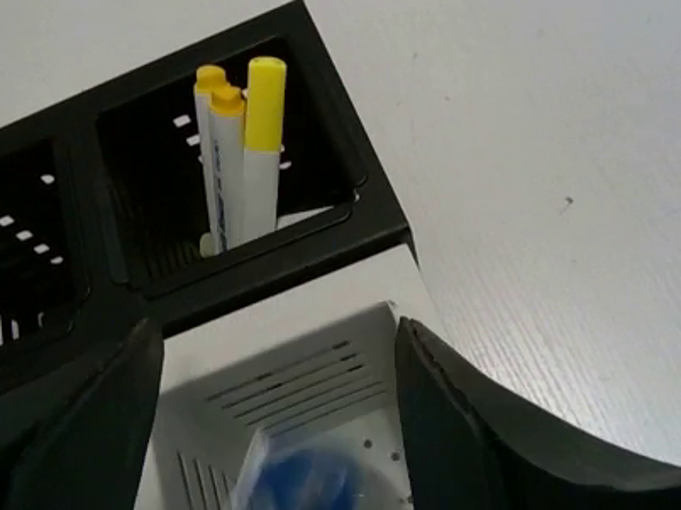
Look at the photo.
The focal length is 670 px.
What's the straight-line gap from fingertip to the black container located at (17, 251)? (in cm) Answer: Around 18.5 cm
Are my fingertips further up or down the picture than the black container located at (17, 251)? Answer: Down
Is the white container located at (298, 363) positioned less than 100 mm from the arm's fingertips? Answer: Yep
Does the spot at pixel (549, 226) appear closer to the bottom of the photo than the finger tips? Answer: Nope
